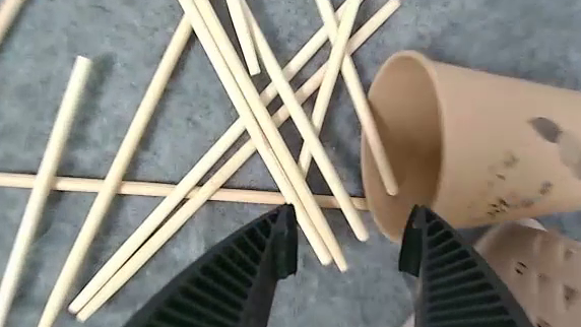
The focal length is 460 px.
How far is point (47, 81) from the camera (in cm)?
19.8
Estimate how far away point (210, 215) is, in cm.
20.8
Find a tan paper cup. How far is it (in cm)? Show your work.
Position in the image: (486, 147)
Edge pixels: (476, 71), (502, 221)
Apparent span = sqrt((502 - 476)^2 + (221 - 71)^2) = 152 px
Actual span: about 5.8 cm
Distance from the camera = focal length * actual span / apparent span = 460 * 5.8 / 152 = 17.6 cm
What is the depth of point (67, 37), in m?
0.198
